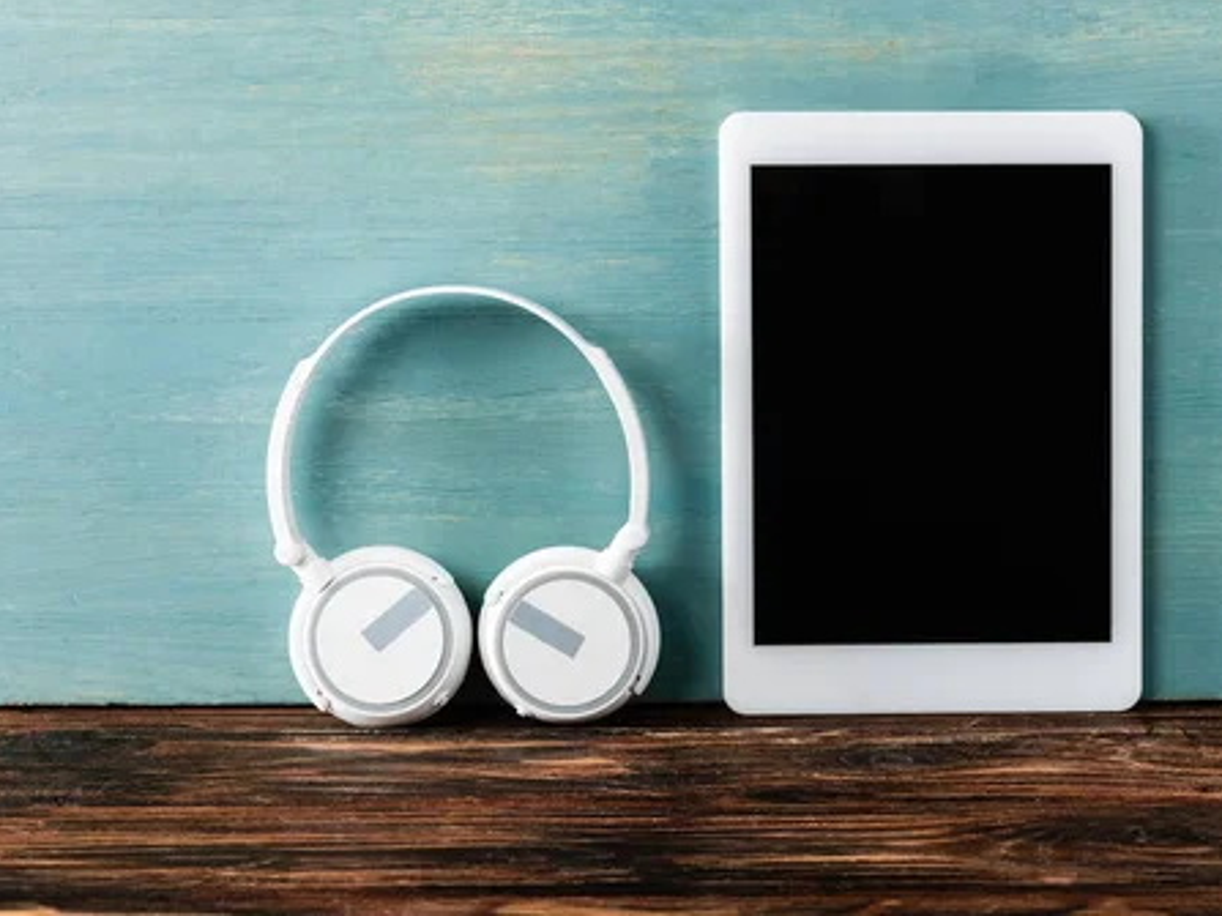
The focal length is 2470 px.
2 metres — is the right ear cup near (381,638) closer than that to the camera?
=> Yes.
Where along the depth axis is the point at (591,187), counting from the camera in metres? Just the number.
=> 1.006
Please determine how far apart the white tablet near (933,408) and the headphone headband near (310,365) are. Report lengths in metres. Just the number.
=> 0.251
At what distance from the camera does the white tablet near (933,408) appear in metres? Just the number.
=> 0.999
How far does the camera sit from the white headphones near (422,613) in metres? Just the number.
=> 0.980
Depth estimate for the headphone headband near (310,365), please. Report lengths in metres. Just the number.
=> 0.985
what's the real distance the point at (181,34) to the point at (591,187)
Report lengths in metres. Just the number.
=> 0.177
